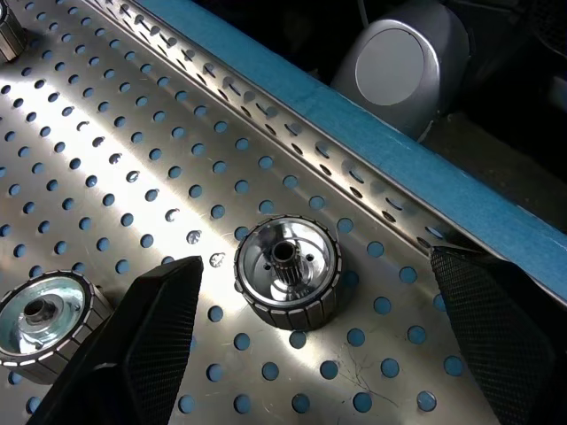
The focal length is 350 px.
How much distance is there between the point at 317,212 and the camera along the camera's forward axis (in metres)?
0.159

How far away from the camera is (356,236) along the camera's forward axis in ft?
0.495

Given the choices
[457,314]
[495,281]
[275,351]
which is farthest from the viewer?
[275,351]

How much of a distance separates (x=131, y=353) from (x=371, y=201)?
10.8 cm

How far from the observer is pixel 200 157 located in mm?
182

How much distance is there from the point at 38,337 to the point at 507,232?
0.162 metres

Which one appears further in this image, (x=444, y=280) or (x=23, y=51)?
(x=23, y=51)

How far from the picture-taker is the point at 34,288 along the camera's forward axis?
0.140 m

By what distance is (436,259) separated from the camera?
11.2cm

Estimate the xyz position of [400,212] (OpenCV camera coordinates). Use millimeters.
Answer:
(44, -1, 131)

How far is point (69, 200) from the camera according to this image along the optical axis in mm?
185

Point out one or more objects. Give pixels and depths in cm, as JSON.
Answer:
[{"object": "roller", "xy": [288, 270], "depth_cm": 11.6}]

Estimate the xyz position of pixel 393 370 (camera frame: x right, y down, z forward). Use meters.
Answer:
(0.041, 0.057, 0.129)

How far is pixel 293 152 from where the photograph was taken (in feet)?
0.557

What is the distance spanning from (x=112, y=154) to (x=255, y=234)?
111 millimetres

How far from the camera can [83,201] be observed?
18.0 centimetres

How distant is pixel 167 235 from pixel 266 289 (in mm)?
70

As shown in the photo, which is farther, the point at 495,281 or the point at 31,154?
the point at 31,154
